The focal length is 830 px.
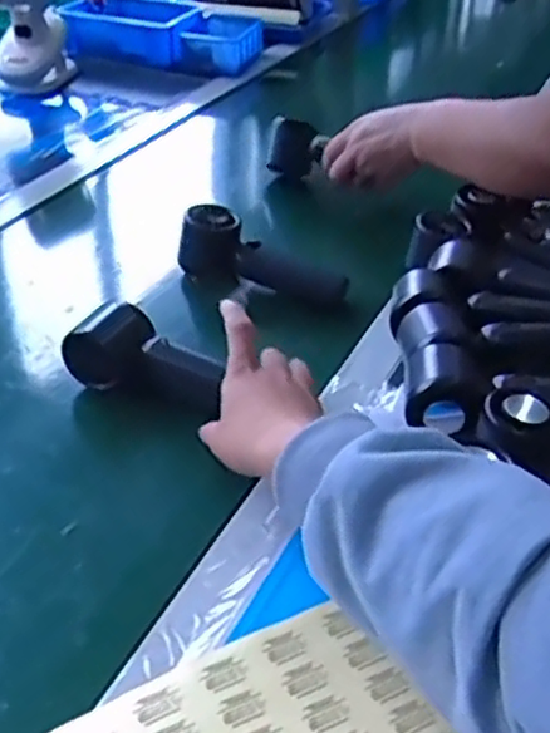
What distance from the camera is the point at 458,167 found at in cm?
81.7

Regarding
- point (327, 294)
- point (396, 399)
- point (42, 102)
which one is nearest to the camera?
point (396, 399)

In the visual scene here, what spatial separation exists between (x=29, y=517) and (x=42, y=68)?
89.2 centimetres

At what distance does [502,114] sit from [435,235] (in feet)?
0.451

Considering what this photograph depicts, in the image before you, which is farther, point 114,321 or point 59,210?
point 59,210

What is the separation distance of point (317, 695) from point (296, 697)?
0.035 ft

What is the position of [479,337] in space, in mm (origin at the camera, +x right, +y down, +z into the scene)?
(159, -23, 642)

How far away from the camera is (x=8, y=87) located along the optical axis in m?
1.239

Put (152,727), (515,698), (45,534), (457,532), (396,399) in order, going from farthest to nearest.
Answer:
(396,399), (45,534), (152,727), (457,532), (515,698)

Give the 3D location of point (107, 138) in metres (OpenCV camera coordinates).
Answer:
(-0.267, -0.364, 1.371)

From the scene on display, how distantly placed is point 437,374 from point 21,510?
29.7 cm

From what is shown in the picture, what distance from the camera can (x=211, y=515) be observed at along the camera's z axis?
0.534 metres

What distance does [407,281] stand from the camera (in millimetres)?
729

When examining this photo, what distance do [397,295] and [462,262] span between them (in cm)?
6.3

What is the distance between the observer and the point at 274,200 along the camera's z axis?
1055mm

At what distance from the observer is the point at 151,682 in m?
0.444

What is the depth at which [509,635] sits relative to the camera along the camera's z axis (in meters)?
0.314

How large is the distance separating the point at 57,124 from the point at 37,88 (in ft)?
0.271

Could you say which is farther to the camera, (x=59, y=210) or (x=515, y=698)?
(x=59, y=210)

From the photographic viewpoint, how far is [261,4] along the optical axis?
1517 mm

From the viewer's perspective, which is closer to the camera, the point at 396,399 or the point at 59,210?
the point at 396,399

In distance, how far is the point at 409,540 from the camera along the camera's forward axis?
1.200ft

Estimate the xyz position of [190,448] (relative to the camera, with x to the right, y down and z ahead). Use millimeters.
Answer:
(-60, 59, 597)
